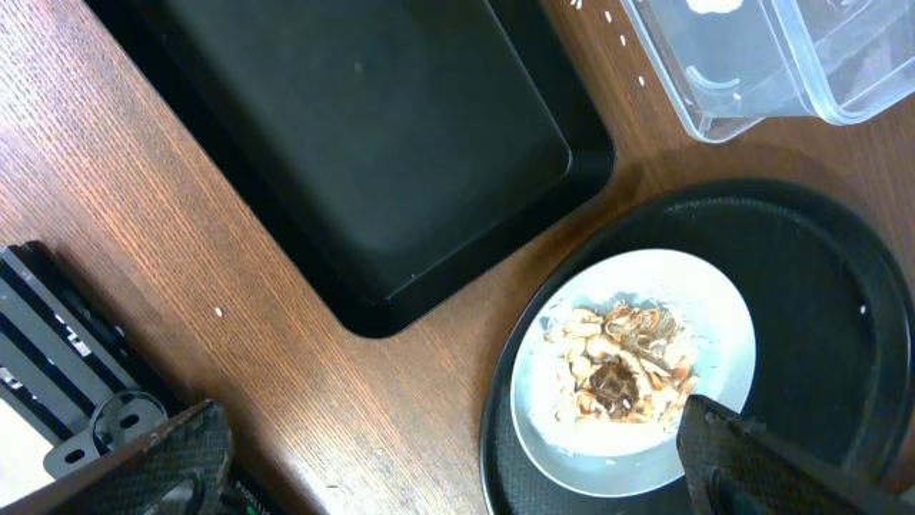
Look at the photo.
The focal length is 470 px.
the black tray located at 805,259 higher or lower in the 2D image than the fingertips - higher
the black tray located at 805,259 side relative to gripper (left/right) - right
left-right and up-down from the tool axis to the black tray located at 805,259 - right: 26.7 cm, down: 8.5 cm
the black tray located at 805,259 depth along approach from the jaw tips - 24.9 cm
